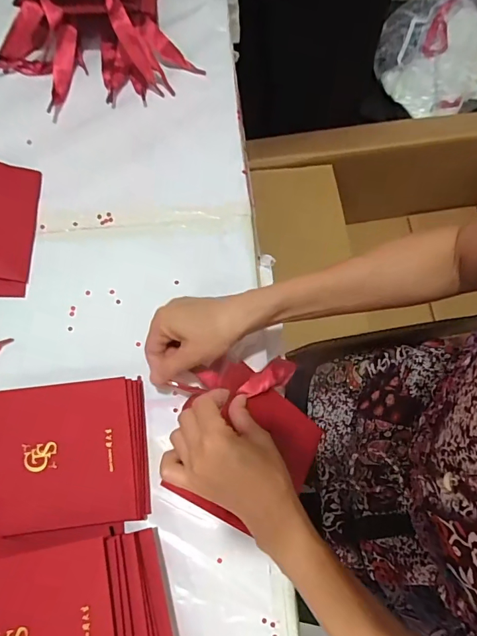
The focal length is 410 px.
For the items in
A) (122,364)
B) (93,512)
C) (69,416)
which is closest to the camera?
(93,512)

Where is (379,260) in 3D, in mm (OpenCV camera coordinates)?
(130, -46, 387)

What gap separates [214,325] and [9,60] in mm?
458

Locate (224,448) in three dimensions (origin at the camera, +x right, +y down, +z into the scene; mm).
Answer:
(-11, 105, 306)

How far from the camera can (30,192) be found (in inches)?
21.04

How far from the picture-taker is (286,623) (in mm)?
356

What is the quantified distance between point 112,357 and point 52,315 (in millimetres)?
83

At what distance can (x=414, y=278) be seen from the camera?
39.1cm

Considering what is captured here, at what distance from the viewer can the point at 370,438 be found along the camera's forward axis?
431 millimetres

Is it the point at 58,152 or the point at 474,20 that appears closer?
the point at 58,152

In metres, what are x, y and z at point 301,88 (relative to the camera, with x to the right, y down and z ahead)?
(0.164, -0.560, 1.179)

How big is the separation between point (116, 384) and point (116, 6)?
0.427m

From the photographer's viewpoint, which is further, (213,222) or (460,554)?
(213,222)

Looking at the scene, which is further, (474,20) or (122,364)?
(474,20)

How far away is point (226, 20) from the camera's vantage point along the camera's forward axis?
62.9 cm

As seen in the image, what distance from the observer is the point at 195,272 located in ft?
1.619

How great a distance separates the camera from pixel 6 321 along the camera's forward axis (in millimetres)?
478

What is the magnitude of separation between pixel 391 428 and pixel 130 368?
294 mm

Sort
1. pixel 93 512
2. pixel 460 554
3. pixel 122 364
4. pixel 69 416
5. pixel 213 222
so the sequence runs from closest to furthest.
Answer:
pixel 460 554
pixel 93 512
pixel 69 416
pixel 122 364
pixel 213 222

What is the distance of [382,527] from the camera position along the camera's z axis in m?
0.364

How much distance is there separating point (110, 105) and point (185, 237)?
20.2cm

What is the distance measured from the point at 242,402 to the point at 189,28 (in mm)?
500

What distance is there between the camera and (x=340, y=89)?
1.200 meters
